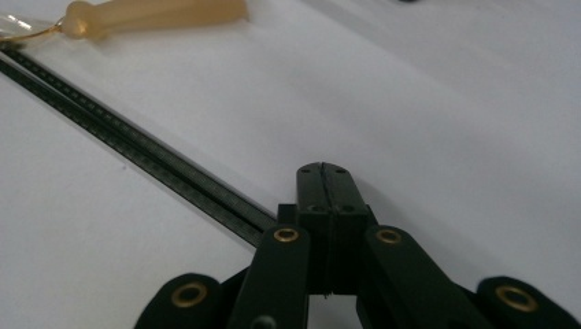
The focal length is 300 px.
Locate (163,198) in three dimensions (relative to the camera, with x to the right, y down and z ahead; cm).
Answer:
(-4.0, 1.0, 9.3)

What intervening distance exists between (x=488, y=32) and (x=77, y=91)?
7.27 inches

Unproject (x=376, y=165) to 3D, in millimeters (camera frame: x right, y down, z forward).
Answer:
(33, 0, 114)

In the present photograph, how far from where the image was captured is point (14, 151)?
0.12 metres

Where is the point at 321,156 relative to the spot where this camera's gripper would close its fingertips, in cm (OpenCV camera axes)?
(0.3, -1.0, 0.3)

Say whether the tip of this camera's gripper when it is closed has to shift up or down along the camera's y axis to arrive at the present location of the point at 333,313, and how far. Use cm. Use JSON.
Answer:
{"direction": "down", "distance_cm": 3.5}

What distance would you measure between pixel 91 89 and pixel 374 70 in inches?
4.83

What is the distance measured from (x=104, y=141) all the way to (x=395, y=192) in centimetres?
11.7

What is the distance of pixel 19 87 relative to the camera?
0.428 feet

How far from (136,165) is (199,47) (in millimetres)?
63

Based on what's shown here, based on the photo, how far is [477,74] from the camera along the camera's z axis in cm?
12.6

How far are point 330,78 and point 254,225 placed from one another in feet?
0.23

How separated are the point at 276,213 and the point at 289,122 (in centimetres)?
4.4

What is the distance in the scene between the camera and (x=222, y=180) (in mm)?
99

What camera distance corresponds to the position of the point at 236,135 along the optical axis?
0.12 m

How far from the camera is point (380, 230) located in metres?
0.07

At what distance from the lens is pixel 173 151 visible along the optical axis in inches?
4.33

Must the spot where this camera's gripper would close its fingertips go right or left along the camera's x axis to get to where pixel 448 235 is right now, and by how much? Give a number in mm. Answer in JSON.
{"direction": "right", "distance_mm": 47}

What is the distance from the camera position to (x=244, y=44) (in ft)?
0.44

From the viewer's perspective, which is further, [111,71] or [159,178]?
[111,71]

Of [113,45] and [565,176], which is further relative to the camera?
[113,45]

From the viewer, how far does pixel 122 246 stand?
0.11 metres

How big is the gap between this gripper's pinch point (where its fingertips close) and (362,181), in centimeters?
1.8

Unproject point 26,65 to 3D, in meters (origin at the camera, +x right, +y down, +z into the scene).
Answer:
(-0.119, -0.045, 0.134)
